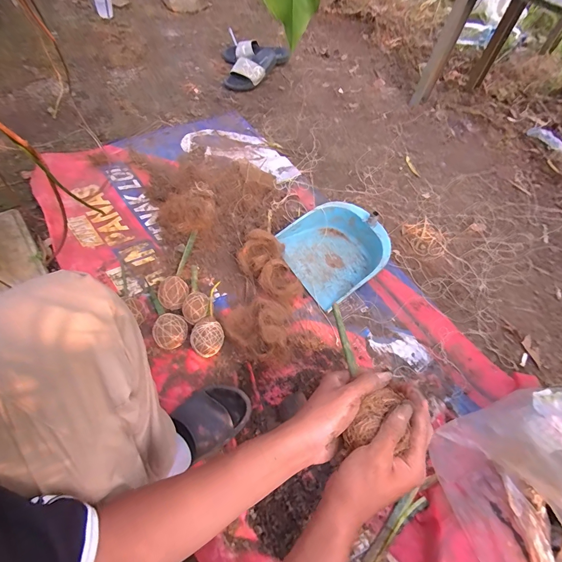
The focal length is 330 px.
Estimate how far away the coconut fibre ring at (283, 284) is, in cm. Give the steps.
Edge pixels: (264, 264), (293, 303)
Physical size ≈ 11.3 cm
Apparent size = sqrt((293 - 264)^2 + (303 - 264)^2) = 49 px
Depth = focal length * physical size / apparent size = 330 * 11.3 / 49 = 76.1 cm
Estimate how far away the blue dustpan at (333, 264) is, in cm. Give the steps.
Edge pixels: (303, 287), (381, 224)
Physical size ≈ 25.9 cm
Apparent size = sqrt((381 - 303)^2 + (287 - 224)^2) = 100 px
Depth = focal length * physical size / apparent size = 330 * 25.9 / 100 = 85.5 cm
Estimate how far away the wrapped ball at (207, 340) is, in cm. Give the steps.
Edge pixels: (207, 317), (207, 358)
Physical size ≈ 8.6 cm
Apparent size = 358 - 317 = 41 px
Depth = focal length * physical size / apparent size = 330 * 8.6 / 41 = 69.2 cm
